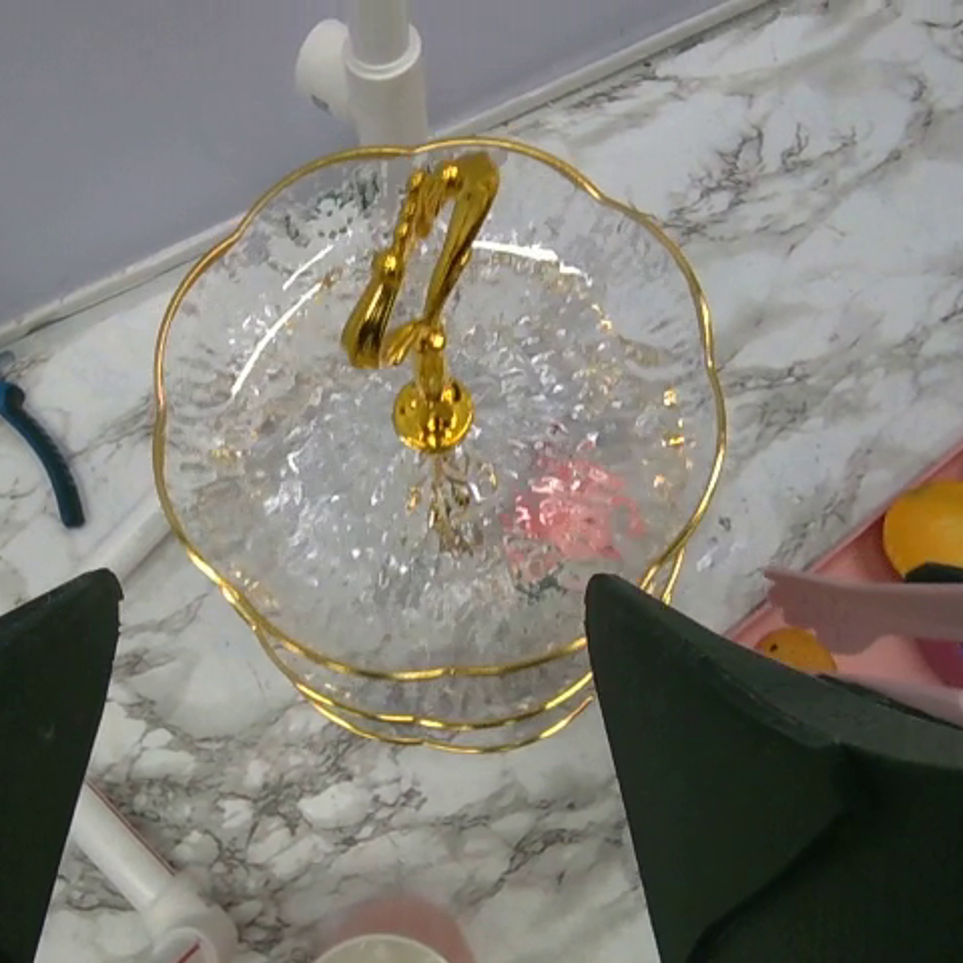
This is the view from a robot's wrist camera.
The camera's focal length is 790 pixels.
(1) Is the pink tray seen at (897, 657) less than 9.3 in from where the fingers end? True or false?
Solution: false
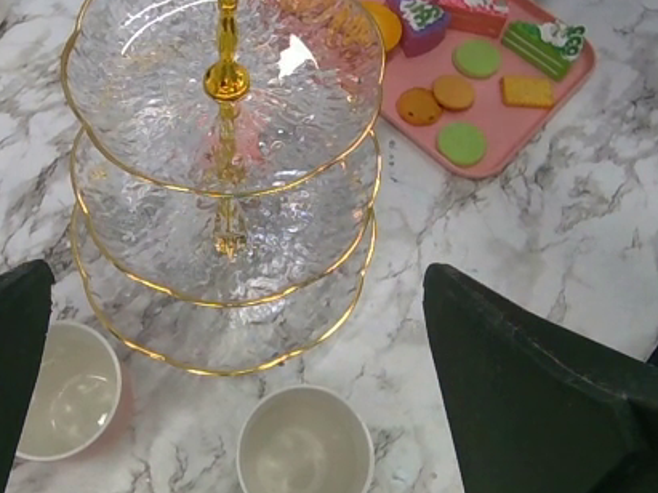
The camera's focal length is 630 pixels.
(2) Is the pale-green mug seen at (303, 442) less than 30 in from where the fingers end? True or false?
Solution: true
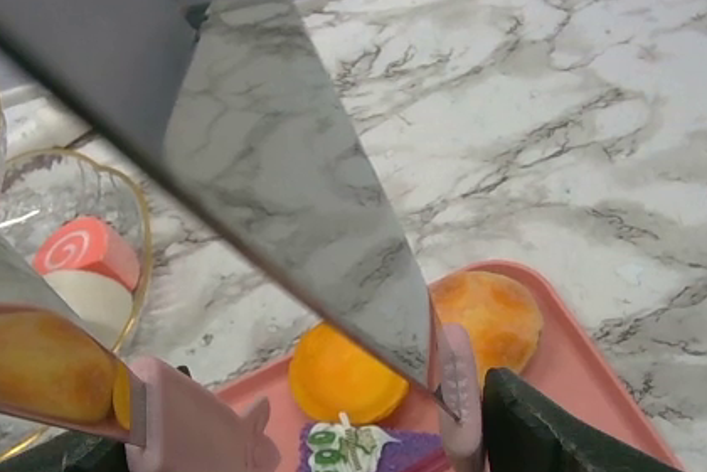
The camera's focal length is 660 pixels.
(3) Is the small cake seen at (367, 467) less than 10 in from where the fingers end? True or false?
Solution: true
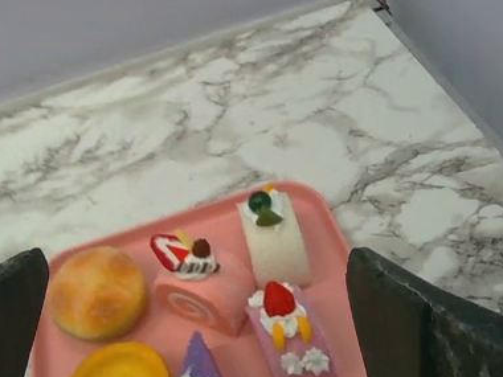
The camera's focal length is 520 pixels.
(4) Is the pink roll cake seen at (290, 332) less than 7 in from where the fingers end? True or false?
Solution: true
